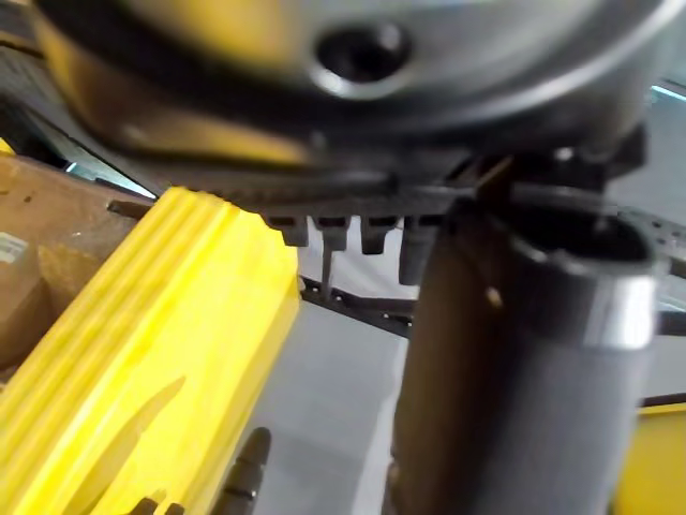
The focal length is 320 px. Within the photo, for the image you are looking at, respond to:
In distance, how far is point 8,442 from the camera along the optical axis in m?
0.16

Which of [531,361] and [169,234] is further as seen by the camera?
[169,234]

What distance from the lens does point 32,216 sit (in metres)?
0.41

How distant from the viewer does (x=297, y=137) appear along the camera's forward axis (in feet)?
0.17

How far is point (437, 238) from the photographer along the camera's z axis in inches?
2.48

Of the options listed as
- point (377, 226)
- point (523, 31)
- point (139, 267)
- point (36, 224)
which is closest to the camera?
point (523, 31)

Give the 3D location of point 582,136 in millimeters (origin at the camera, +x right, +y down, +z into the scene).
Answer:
(36, -22, 51)

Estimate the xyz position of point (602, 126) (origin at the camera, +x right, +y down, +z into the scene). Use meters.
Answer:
(0.039, -0.024, 0.051)

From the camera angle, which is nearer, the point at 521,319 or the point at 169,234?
the point at 521,319

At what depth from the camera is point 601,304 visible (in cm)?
4.3

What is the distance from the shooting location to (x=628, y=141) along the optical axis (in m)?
0.05

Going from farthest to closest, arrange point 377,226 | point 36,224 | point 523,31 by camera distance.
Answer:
1. point 36,224
2. point 377,226
3. point 523,31

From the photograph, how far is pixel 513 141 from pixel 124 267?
0.776 ft

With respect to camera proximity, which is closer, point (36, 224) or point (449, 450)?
point (449, 450)

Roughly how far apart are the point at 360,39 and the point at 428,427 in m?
0.07

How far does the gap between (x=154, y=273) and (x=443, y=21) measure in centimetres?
22.4

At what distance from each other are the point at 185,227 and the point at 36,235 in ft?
1.08

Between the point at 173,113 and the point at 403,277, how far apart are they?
0.329 ft

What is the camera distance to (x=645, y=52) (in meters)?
0.04

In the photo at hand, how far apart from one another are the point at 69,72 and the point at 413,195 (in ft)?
0.19

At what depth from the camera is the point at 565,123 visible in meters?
0.05

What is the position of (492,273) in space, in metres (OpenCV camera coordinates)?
(0.021, 0.000, 0.051)

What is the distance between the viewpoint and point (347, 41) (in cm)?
4.3
